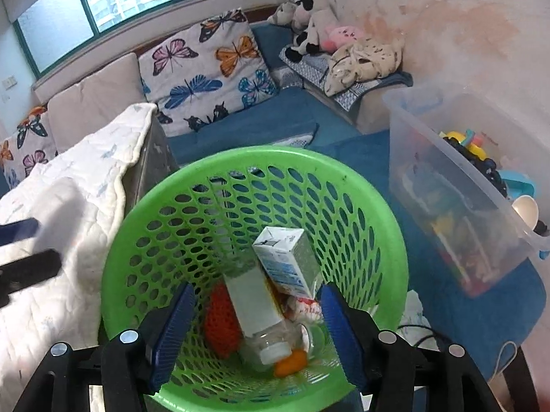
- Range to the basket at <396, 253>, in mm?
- Somewhere near 174 mm.
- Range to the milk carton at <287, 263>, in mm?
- Somewhere near 324 mm.
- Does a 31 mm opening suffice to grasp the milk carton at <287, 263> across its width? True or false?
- false
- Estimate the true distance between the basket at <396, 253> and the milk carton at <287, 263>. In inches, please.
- 6.6 in
